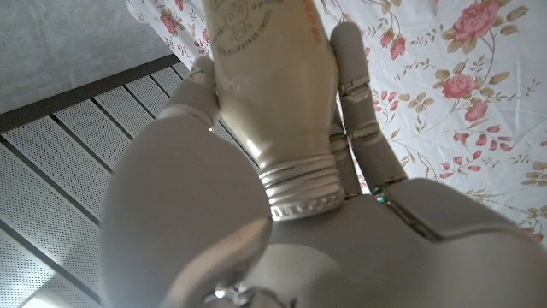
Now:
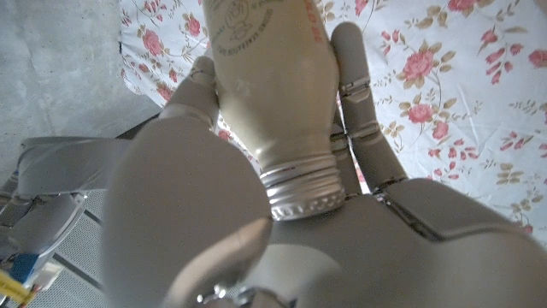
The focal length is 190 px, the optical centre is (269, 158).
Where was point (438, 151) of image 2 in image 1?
[465, 136]
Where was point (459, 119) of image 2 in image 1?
[503, 100]
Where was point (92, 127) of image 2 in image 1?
[91, 55]
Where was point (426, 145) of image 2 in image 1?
[453, 127]
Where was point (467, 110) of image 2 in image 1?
[517, 90]
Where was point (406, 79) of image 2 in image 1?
[454, 39]
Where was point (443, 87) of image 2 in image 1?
[497, 56]
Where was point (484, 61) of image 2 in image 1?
out of view
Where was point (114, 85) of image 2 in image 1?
[117, 10]
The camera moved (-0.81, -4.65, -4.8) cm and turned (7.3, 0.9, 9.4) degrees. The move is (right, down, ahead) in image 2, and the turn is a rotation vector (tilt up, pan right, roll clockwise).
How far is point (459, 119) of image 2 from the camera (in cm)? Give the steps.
In image 1: (503, 100)
Lens distortion: small
Without the rotation = (503, 100) rotated by (-7.3, -0.9, -9.4) degrees = (476, 92)
Disparity in y = 92 − 119 = -27 px
Pixels from centre = 92 − 158 = -66 px
Depth = (focal length × move down − pixels from centre × move ahead) ÷ disparity = (190 × (-4.65) − (-66) × (-4.8)) ÷ (-27) = (-883.5 − 316.8) ÷ (-27) = -1200.3 ÷ (-27) = 44.5 cm
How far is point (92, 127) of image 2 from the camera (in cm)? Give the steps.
In image 1: (91, 55)
Lens distortion: small, but non-square pixels can throw off triangulation
Depth by eye ≈ 110.1 cm
